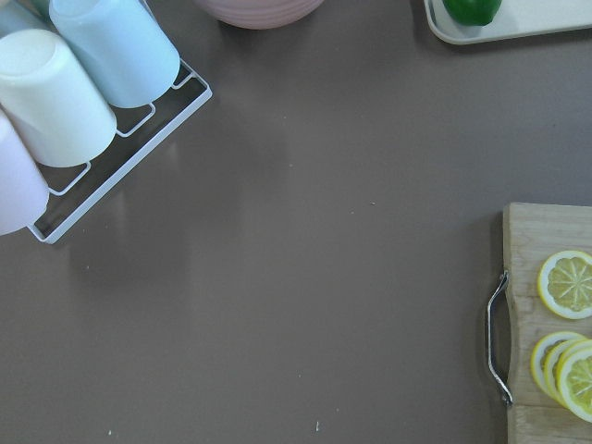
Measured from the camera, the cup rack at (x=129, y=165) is 43.3 cm away.
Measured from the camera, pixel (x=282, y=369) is 38.5 cm away.
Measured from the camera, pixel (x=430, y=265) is 39.7 cm away.
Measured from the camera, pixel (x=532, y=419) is 34.6 cm away.
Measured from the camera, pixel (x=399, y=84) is 43.9 cm away.
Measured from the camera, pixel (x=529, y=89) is 42.9 cm away.
